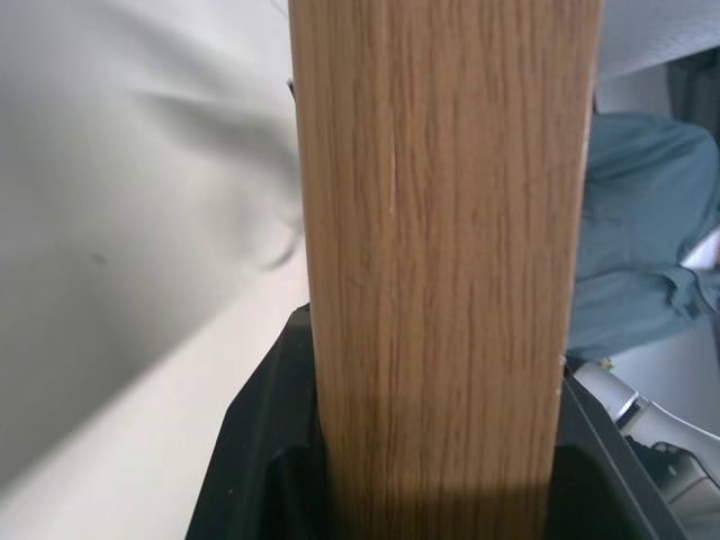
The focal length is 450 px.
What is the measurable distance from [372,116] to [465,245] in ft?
0.06

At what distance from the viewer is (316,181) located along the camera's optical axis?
0.05 meters

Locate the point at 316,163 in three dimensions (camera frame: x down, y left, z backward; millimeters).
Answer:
(-13, 5, -53)

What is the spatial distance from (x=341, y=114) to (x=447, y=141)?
1.2 cm

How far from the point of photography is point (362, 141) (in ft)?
0.16

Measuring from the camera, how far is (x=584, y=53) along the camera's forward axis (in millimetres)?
48

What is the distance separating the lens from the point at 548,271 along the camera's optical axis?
5.1cm

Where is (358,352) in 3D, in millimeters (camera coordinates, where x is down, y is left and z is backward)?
(10, 0, -52)

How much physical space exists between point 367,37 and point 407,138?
0.01m

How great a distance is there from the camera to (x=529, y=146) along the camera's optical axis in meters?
0.05

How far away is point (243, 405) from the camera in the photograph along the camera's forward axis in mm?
63

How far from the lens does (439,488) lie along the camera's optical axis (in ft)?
0.18

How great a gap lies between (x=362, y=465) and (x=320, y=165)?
37 millimetres

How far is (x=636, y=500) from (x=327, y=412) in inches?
1.51

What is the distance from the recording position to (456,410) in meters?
0.05

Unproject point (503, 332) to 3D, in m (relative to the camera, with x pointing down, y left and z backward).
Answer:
(0.007, -0.017, -0.052)

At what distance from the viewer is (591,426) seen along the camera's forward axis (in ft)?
0.20
